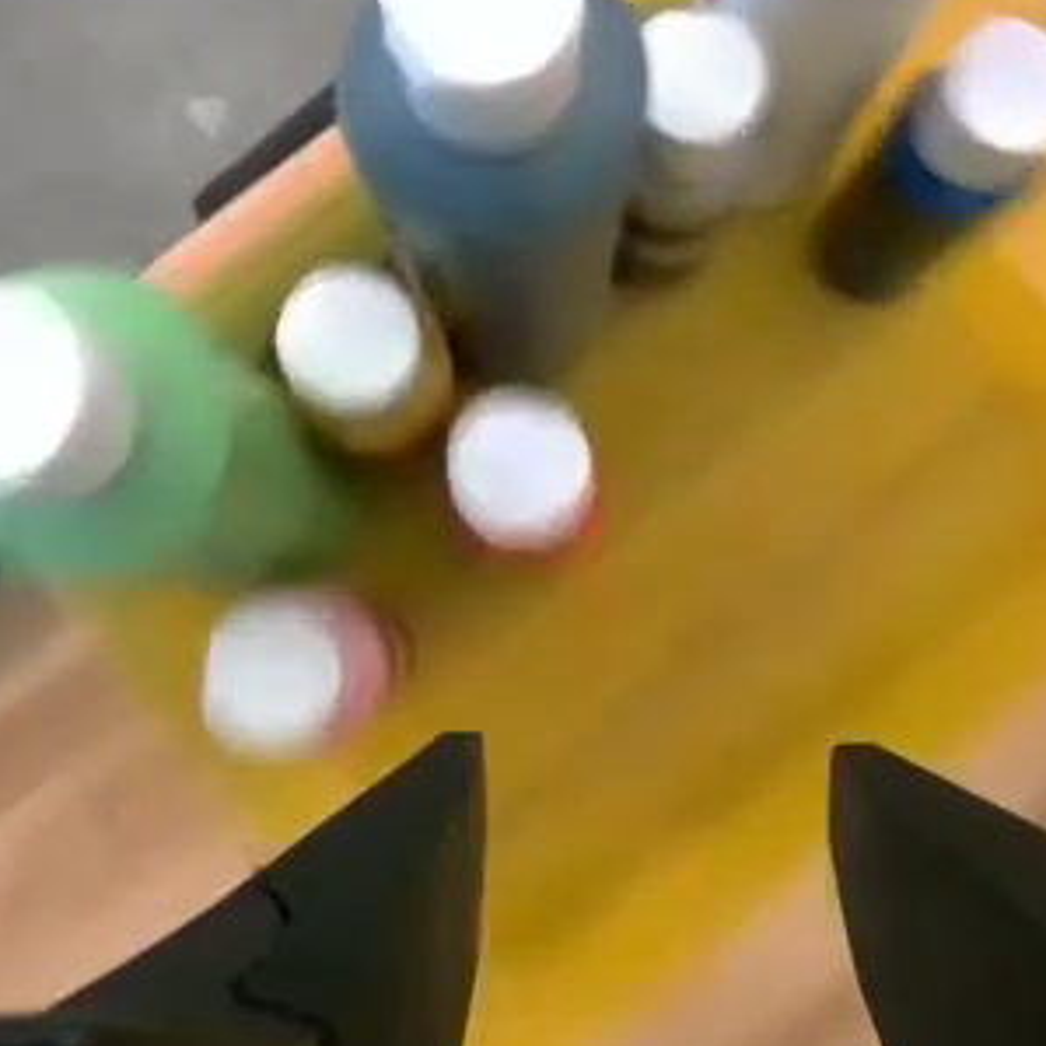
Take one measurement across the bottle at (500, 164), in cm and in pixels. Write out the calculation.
Actual size ≈ 4.5 cm
Opposite edges: (358, 164), (634, 164)
Apparent size = 634 - 358 = 276 px
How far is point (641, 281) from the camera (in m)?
0.297
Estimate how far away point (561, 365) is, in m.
0.291
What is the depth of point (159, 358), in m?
0.173
